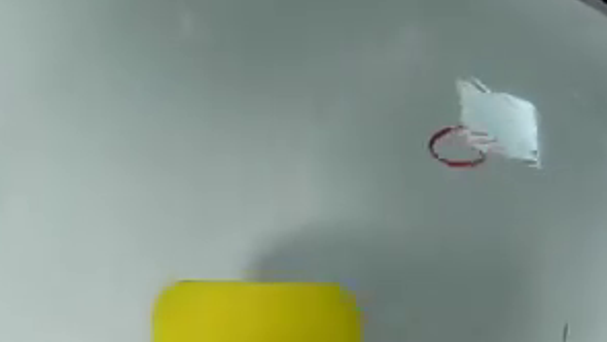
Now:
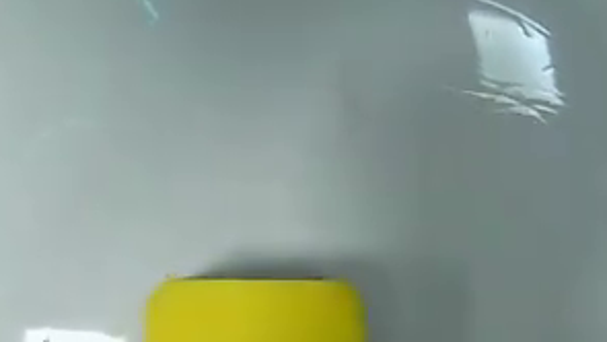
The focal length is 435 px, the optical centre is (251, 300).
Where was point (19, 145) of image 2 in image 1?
out of view
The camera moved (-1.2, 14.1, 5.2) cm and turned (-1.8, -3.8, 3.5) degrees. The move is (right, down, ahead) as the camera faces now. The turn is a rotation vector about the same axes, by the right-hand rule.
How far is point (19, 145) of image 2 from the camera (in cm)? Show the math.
Match in image 1: out of view, so can't triangulate
Depth ≈ 12.2 cm
